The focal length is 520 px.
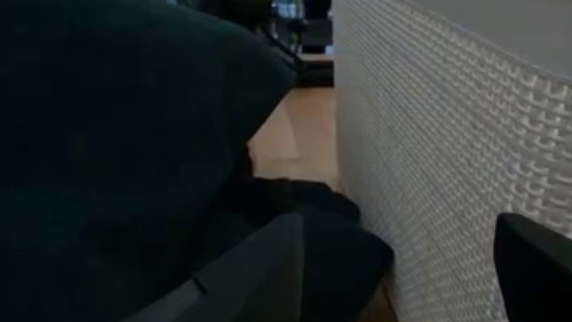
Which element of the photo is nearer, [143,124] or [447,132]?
[447,132]

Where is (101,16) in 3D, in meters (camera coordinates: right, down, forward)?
(-0.096, -0.076, 0.283)

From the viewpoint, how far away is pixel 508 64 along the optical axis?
15.2cm

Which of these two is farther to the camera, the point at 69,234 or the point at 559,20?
the point at 69,234

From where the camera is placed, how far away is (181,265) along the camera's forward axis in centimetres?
24.7

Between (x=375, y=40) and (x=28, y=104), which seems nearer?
(x=28, y=104)

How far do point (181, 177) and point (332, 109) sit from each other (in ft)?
1.409

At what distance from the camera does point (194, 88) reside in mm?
299

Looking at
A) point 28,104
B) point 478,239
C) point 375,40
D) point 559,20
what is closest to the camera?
point 559,20

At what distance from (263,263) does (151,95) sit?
0.211 metres

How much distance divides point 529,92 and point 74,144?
0.626ft

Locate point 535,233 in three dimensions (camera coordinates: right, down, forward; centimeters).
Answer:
(4.5, 1.3, 9.0)

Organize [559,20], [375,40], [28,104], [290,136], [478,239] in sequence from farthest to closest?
[290,136] → [375,40] → [28,104] → [478,239] → [559,20]

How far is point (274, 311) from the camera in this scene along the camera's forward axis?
0.271 ft

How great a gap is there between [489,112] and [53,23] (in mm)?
208

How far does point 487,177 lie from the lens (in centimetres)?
17.5

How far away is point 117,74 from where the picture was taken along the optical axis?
0.882 ft

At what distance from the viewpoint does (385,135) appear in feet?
0.974

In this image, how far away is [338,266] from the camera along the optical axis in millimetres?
296

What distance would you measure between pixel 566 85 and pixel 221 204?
22.4 centimetres

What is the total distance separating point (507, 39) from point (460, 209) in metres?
0.078

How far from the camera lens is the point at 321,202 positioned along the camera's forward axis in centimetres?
36.3

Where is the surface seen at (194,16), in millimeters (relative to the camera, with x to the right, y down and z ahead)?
(-58, -94, 344)
